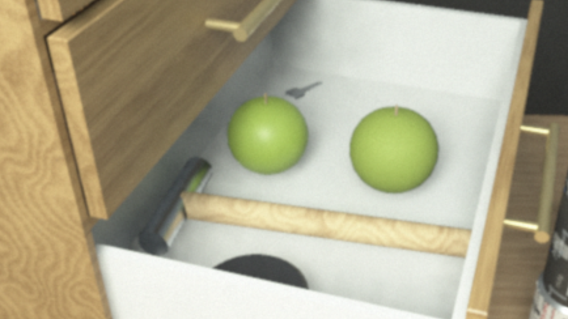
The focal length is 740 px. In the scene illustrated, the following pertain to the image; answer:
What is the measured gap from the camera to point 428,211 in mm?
672

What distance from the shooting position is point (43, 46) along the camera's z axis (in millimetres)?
403

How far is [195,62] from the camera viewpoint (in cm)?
55.0

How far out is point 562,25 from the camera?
4.245 ft

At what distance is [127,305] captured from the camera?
0.519 metres

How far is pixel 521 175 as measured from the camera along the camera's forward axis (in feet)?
3.103
